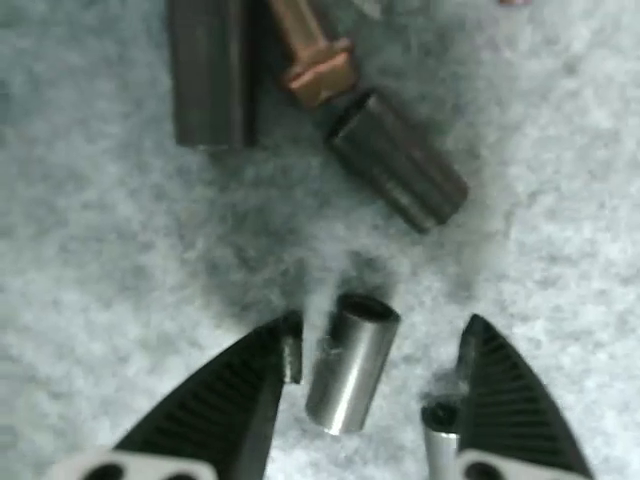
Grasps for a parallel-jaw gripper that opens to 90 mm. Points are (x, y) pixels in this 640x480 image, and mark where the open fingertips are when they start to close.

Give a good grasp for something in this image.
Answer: [[282, 342], [411, 374]]

